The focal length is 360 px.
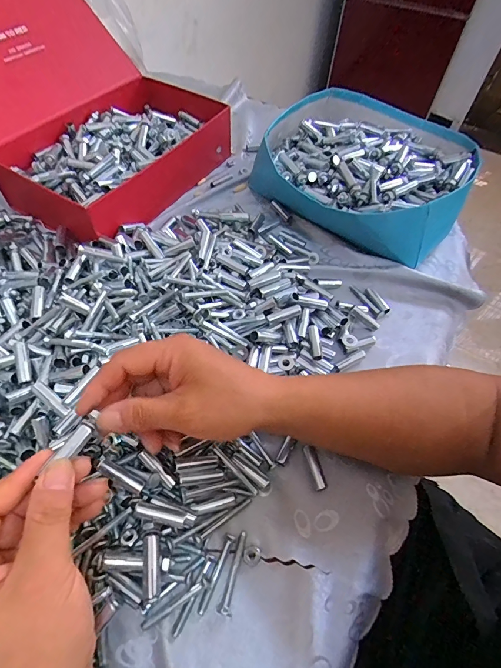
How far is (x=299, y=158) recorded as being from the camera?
1.614ft

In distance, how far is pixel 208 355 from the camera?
26.3 centimetres

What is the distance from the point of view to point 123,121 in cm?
54.0

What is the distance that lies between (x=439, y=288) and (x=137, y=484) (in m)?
0.411

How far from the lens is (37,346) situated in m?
0.355

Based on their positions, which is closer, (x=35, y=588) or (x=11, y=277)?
(x=35, y=588)

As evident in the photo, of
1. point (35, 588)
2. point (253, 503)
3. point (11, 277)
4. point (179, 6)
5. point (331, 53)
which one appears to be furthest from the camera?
point (331, 53)

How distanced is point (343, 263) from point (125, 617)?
435 mm

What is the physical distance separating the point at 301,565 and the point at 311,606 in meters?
0.026

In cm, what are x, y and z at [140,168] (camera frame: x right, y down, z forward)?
(-14.7, -22.2, 48.2)

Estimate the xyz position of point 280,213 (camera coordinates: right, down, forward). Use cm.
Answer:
(4.4, -17.7, 52.7)

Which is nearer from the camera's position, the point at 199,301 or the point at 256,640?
the point at 256,640

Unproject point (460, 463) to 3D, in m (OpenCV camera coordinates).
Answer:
(0.186, 0.115, 0.318)

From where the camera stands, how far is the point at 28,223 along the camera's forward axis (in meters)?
0.474

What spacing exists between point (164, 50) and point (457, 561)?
1.334m

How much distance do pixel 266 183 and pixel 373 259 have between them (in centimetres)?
18.3

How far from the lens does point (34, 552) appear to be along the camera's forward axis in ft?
0.626

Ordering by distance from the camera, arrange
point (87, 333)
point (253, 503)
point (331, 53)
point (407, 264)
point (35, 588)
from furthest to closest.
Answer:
1. point (331, 53)
2. point (407, 264)
3. point (87, 333)
4. point (253, 503)
5. point (35, 588)

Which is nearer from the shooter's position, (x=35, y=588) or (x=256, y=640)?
(x=35, y=588)

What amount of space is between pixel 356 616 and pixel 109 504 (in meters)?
0.214

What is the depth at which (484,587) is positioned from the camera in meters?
0.402

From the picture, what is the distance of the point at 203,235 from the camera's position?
427 mm

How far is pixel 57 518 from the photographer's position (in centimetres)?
20.4
